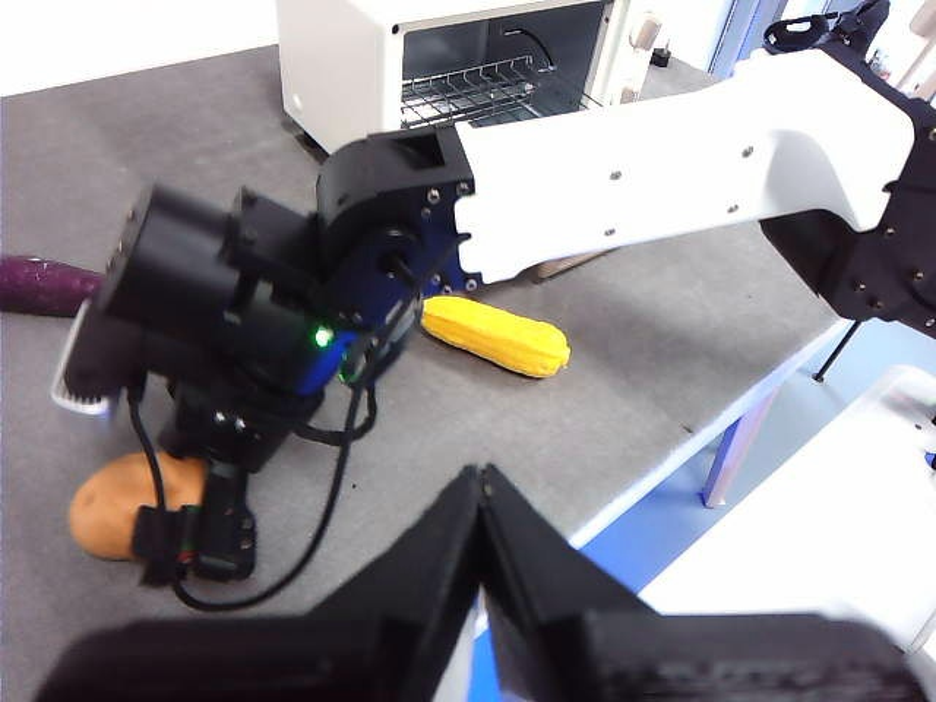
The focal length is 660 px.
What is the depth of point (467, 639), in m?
0.11
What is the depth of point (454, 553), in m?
0.09
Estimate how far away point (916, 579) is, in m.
0.46
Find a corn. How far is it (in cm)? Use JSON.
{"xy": [524, 344], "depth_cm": 52.4}
